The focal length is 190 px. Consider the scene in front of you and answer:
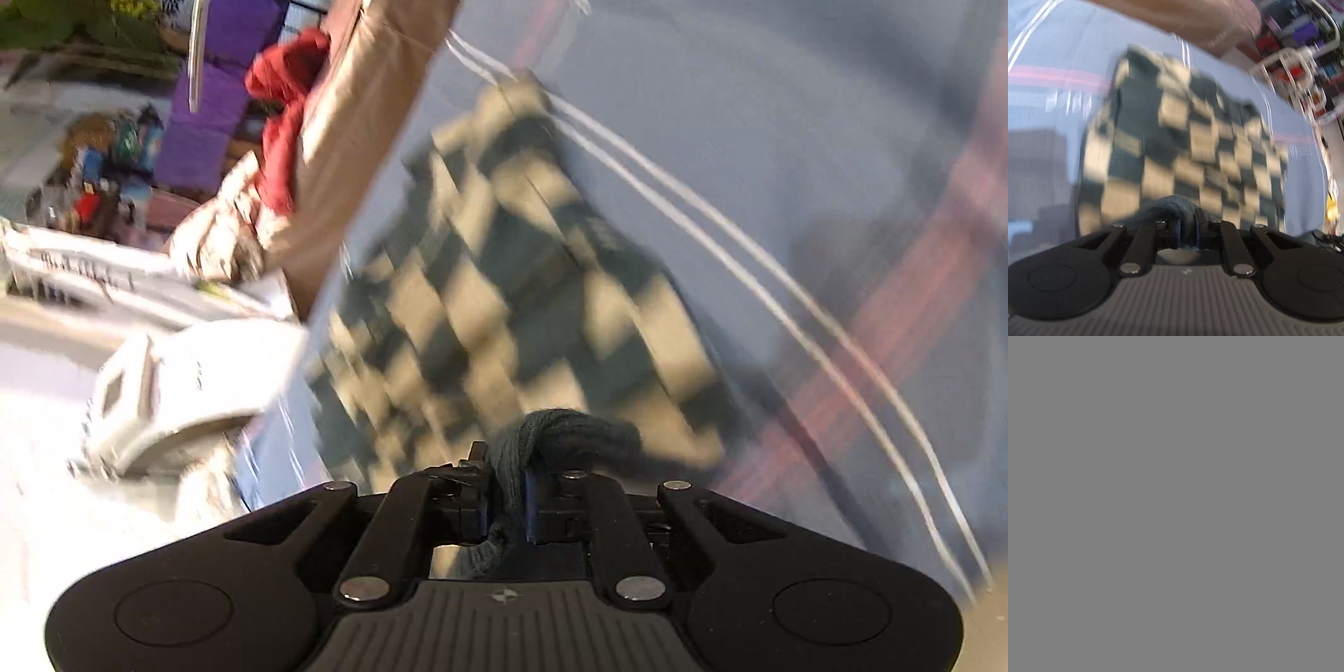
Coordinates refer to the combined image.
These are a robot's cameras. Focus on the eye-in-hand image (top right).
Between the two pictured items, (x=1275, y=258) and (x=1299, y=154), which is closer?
(x=1275, y=258)

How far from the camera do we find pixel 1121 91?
239 millimetres

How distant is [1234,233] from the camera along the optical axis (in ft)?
0.280

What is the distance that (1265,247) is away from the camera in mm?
70

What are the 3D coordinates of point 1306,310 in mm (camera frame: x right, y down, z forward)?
(36, 40, 33)

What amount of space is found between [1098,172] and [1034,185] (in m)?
0.081

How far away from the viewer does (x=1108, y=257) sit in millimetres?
69

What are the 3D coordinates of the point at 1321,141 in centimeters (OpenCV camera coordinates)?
(211.9, -38.6, 221.3)

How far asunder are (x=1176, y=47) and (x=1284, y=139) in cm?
39.8

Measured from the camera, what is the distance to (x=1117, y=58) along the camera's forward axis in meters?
0.266

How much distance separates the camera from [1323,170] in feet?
1.915

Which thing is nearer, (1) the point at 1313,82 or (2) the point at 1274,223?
(2) the point at 1274,223

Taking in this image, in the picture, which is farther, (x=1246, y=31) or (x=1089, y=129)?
(x=1246, y=31)

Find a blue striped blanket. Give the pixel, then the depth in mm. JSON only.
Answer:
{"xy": [1037, 108], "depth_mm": 183}

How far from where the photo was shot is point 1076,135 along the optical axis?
8.32 inches

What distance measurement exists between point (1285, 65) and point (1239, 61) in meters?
1.189

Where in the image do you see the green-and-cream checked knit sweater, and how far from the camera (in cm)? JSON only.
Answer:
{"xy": [1179, 145], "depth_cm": 27.4}

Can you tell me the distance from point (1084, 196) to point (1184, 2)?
102.5 cm

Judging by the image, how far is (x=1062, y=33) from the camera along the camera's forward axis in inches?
8.26
